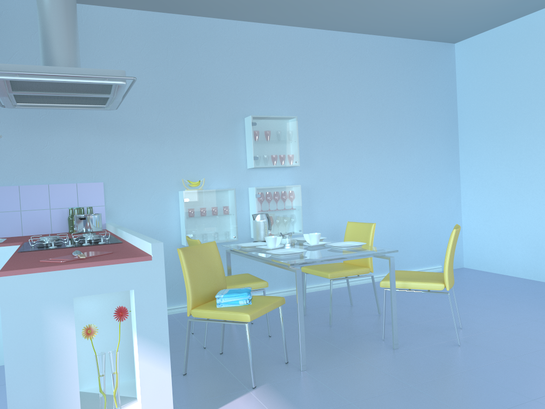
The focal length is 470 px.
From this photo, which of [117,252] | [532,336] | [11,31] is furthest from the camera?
[11,31]

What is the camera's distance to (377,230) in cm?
482

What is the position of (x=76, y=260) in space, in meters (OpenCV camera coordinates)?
(-0.79, 0.23, 1.91)

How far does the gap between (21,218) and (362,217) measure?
9.95ft

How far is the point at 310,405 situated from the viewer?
2164 millimetres

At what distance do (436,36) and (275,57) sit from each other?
1.84m

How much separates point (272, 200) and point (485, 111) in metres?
2.52

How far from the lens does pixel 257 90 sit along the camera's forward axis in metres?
4.26

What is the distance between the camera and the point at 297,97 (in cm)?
443

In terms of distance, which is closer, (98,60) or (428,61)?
(98,60)

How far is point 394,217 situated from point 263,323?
2.06m

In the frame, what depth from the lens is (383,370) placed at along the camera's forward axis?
2.51 meters

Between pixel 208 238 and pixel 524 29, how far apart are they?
3.54m

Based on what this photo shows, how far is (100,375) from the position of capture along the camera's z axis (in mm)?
1899

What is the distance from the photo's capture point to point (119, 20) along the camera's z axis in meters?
3.76

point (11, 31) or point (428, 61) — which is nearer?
point (11, 31)

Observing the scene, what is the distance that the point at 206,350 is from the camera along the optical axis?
9.83 feet

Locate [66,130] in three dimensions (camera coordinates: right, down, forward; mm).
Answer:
(-1575, -567, 3605)

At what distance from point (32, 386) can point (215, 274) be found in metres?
1.21

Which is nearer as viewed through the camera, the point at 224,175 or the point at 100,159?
the point at 100,159

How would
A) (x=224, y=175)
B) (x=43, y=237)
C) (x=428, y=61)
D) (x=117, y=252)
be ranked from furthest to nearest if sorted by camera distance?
(x=428, y=61) > (x=224, y=175) > (x=43, y=237) > (x=117, y=252)

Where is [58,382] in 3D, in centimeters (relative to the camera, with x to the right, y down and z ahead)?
(-81, 68, 180)

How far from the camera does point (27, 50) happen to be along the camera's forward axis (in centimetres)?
349
